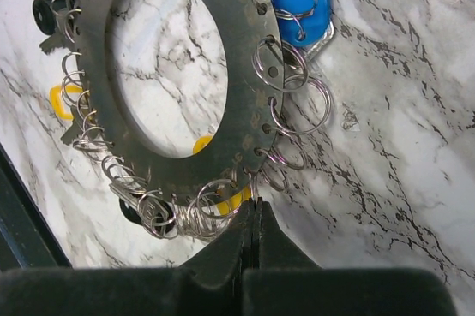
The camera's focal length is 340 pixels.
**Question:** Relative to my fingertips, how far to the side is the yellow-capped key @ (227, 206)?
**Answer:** 1.6 cm left

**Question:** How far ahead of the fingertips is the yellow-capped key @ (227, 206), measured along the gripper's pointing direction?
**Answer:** 1.3 cm

